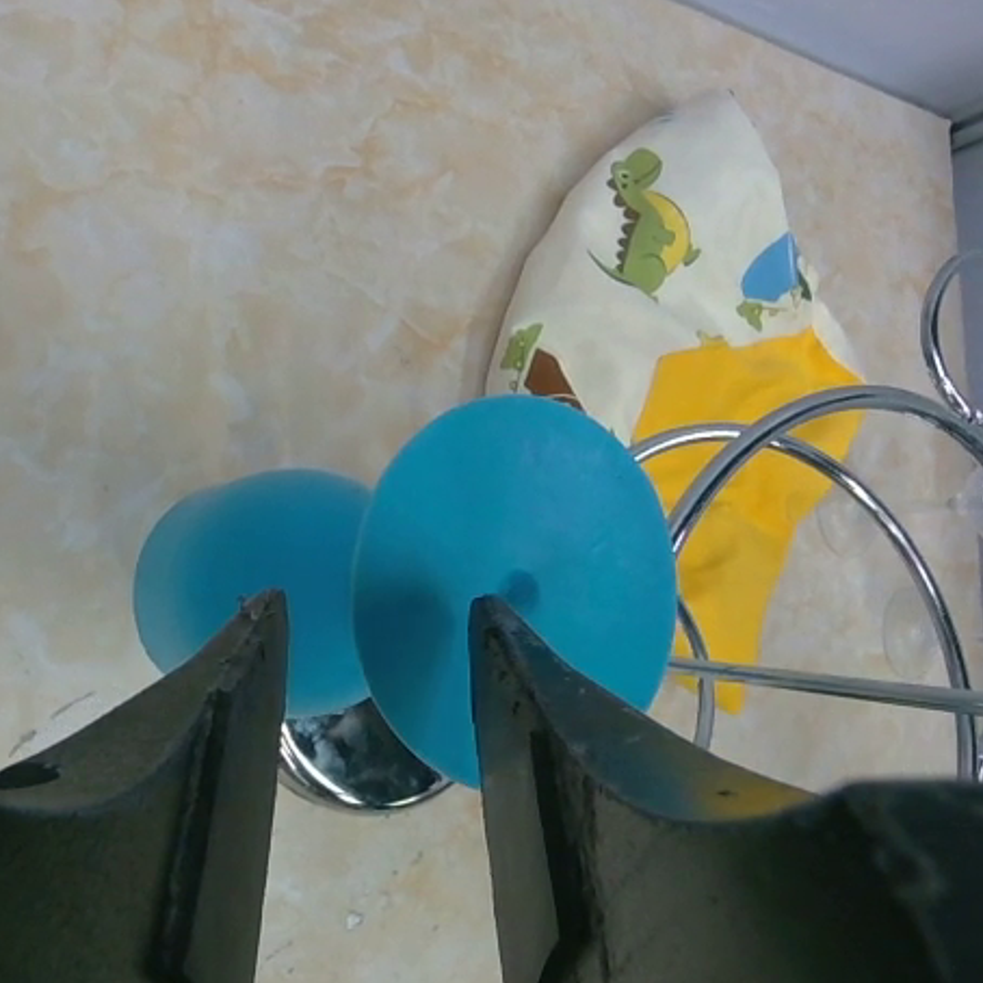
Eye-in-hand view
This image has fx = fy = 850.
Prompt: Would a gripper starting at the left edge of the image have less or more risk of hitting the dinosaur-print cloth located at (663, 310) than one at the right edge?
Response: less

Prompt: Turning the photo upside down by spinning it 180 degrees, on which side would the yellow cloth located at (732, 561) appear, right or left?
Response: left

